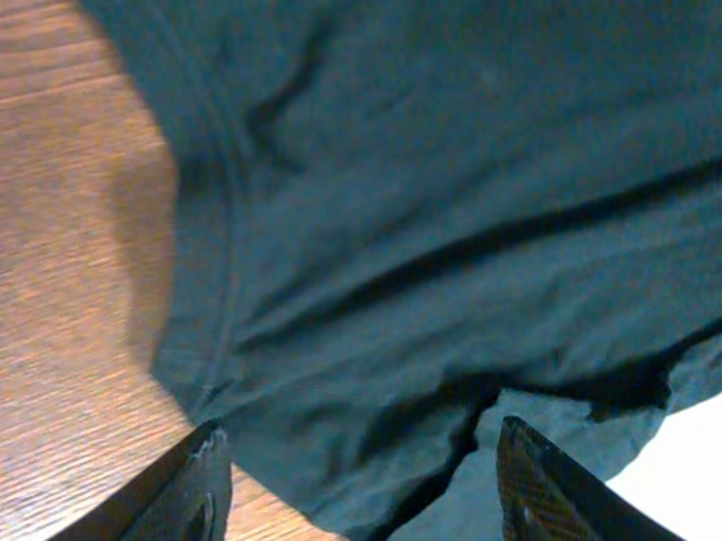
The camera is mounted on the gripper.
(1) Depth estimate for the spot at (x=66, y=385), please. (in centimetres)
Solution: The depth is 17.2 cm.
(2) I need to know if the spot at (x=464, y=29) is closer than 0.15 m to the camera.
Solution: no
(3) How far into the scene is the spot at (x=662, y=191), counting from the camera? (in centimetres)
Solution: That's 22.8 cm.
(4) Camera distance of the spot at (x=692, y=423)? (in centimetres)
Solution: Its depth is about 25.4 cm.
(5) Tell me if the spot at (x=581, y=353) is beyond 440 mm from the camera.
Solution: no
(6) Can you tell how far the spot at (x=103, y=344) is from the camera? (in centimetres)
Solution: About 17.4 cm from the camera.
